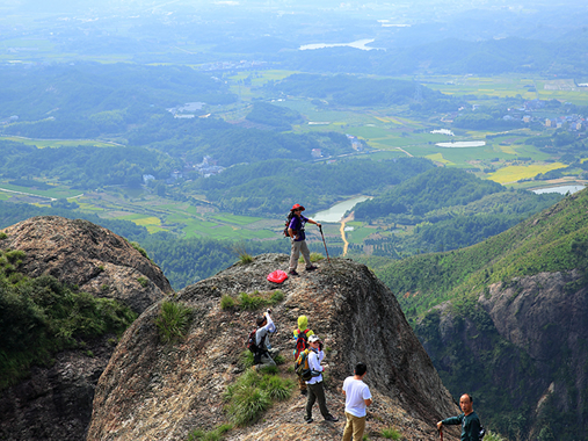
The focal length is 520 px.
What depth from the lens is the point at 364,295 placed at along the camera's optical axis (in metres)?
24.4

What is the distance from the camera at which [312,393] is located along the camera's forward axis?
15804 mm

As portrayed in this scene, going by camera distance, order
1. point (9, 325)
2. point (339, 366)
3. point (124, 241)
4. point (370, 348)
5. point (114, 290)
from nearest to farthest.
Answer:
point (339, 366), point (370, 348), point (9, 325), point (114, 290), point (124, 241)

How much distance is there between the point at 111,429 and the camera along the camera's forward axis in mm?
21391

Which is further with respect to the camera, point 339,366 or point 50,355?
point 50,355

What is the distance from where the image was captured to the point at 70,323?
97.0 ft

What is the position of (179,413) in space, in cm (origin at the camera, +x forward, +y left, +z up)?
(1945, 424, -715)

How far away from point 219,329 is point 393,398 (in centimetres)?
778

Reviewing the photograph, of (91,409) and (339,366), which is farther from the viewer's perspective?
(91,409)

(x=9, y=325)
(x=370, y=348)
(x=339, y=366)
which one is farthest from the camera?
(x=9, y=325)

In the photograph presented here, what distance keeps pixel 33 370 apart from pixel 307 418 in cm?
1750

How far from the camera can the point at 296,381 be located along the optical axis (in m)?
18.4

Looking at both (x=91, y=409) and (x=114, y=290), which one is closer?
(x=91, y=409)

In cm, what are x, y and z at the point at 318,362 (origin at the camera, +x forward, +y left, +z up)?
(1543, -72, -419)

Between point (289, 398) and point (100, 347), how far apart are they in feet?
53.2

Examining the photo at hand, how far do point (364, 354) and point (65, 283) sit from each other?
20216 millimetres

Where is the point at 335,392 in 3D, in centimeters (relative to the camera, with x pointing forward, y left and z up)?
(1802, -144, -594)

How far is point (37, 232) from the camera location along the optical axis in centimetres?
3558

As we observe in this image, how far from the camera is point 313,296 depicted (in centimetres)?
2291

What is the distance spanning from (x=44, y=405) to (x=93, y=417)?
4.36 meters

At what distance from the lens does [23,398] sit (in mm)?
25928

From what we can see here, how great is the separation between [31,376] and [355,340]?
16857 mm

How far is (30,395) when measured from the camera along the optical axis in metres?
26.2
